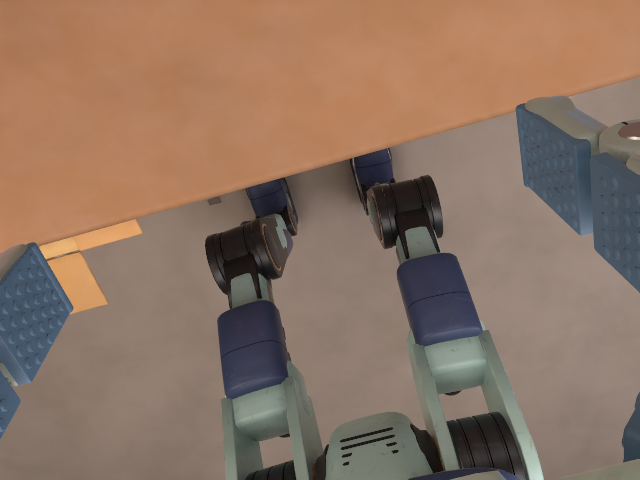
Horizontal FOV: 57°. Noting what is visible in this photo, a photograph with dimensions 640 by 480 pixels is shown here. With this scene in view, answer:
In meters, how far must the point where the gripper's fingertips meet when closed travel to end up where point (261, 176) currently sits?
0.339

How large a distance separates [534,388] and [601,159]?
1760 millimetres

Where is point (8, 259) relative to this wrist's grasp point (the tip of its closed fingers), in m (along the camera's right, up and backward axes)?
(-0.073, -0.013, 0.011)

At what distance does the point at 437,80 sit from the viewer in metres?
0.475

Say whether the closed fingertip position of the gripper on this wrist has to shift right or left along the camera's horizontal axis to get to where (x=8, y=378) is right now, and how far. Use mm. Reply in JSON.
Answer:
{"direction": "left", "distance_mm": 68}

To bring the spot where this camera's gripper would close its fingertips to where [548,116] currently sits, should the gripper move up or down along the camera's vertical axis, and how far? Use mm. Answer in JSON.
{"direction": "up", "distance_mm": 22}

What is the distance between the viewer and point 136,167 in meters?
0.492

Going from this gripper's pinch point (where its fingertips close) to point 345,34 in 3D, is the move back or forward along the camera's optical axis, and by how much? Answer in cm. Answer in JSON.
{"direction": "forward", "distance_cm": 28.3}

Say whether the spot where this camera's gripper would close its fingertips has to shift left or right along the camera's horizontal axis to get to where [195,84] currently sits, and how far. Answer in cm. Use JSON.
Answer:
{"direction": "left", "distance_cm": 8.7}

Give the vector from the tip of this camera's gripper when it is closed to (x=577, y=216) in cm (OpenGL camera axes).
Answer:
(7.2, -0.3, 3.0)

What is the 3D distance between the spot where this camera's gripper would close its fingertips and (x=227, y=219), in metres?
1.246

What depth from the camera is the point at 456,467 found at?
63.0 centimetres

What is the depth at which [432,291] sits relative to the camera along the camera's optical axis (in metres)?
0.751

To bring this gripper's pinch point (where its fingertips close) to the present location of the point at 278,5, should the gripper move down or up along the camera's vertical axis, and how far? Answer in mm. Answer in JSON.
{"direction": "up", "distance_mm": 167}

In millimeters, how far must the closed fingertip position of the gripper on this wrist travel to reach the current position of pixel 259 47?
318

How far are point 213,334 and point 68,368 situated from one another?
0.401m

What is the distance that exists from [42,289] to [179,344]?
144.8 cm

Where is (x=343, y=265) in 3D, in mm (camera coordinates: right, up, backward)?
(59, -64, -1480)

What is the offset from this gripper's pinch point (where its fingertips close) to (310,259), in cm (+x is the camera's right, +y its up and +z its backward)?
(-1.3, -5.6, -129.6)

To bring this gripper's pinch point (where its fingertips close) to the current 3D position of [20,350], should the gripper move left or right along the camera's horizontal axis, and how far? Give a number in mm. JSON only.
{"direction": "left", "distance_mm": 64}
